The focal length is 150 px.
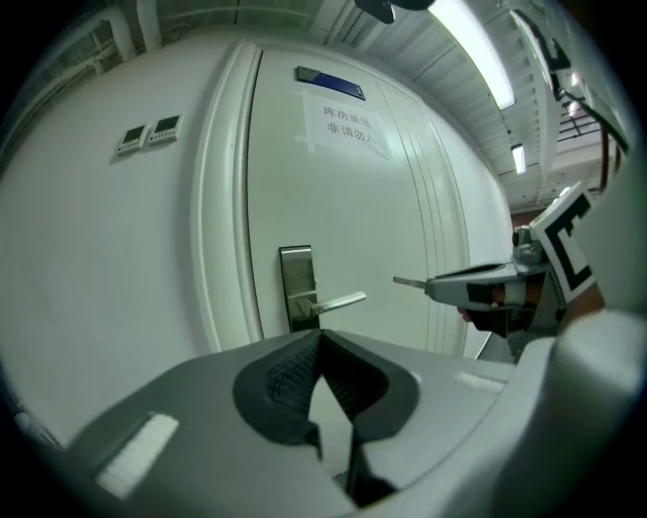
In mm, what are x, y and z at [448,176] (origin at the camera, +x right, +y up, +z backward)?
(635, 418, -584)

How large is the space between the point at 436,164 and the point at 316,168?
640 mm

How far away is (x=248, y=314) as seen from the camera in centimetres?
27.3

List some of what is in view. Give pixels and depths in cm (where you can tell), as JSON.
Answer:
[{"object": "lock plate", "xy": [297, 282], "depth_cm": 30.3}, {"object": "key", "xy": [409, 282]}]

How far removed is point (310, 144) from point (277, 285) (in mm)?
348

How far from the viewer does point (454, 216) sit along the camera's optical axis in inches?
22.89

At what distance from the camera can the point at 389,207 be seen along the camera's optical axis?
0.414 m

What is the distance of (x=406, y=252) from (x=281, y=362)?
1.539 ft

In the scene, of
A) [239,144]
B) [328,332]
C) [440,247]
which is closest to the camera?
[328,332]

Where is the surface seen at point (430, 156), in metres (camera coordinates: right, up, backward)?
(0.499, 0.478, -0.540)

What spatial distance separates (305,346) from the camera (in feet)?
0.280

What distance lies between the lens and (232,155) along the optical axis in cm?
25.9

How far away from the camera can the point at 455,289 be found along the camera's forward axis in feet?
0.398

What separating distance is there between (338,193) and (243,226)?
227 millimetres

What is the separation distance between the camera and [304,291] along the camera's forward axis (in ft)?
1.006

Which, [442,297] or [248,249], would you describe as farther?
[248,249]

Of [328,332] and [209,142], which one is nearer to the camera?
[328,332]

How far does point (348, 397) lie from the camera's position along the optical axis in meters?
0.075
